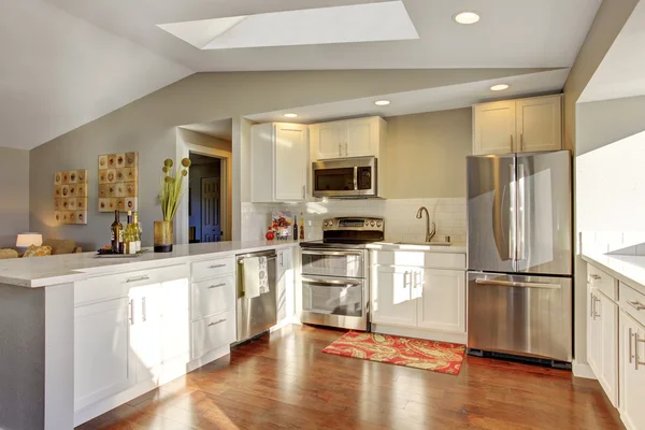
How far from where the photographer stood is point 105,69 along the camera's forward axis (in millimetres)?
4324

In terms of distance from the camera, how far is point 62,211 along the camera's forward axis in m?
5.80

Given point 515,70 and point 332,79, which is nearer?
point 515,70

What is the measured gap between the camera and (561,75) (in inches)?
121

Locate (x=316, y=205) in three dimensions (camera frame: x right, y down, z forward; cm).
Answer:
(-7, -11, 475)

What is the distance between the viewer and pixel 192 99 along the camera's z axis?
467 cm

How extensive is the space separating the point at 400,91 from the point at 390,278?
1.67 m

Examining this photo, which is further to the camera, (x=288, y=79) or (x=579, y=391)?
(x=288, y=79)

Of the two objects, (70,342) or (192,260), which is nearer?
(70,342)

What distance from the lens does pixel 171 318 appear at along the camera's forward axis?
269cm

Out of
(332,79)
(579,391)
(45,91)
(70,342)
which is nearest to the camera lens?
(70,342)

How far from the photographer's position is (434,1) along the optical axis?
2.16 m

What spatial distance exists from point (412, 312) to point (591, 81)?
2.23 metres

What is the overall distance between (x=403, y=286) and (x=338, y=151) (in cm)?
157

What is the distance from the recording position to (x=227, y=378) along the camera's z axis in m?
2.80

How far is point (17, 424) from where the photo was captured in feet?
6.57

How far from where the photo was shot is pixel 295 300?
4.18 m

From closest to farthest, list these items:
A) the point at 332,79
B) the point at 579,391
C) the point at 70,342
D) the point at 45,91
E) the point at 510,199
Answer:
the point at 70,342 < the point at 579,391 < the point at 510,199 < the point at 332,79 < the point at 45,91

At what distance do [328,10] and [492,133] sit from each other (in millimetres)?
1756

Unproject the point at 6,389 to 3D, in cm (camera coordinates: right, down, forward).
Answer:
(-158, 88, 204)

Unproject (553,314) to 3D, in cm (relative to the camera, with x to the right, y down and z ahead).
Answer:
(172, 74, 303)

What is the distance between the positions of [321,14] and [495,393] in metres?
2.84

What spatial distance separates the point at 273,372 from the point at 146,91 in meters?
3.80
